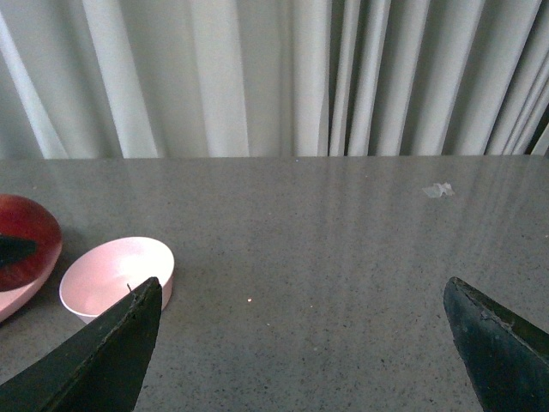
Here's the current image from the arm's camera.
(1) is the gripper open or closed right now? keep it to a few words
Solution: it's open
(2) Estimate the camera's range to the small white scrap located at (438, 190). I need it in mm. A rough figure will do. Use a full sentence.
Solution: From where the picture was taken, the small white scrap located at (438, 190) is about 593 millimeters away.
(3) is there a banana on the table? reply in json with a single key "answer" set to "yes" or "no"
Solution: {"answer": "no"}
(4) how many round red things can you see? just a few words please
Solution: just one
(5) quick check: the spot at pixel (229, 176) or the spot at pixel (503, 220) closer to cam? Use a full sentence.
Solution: From the camera's viewpoint, the closer of the spot at pixel (229, 176) and the spot at pixel (503, 220) is the spot at pixel (503, 220).
